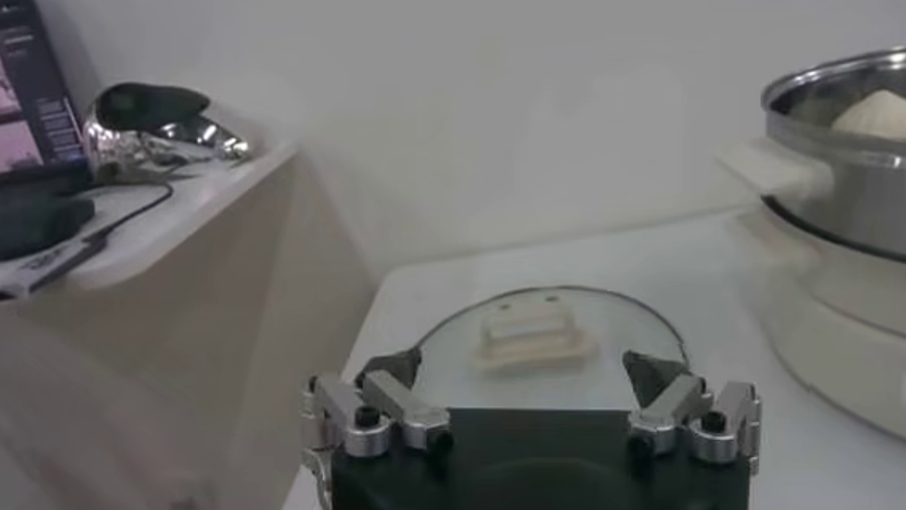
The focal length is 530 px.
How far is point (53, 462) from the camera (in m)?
0.932
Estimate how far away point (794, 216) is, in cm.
37.3
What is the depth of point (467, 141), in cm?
68.9
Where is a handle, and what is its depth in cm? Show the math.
Location: (778, 171)
Endpoints: (731, 152), (826, 193)
Apparent size = sqrt((826 - 731)^2 + (193 - 152)^2) = 103 px
True size ≈ 7.2 cm
Depth = focal length * true size / apparent size = 530 * 7.2 / 103 = 37.0 cm
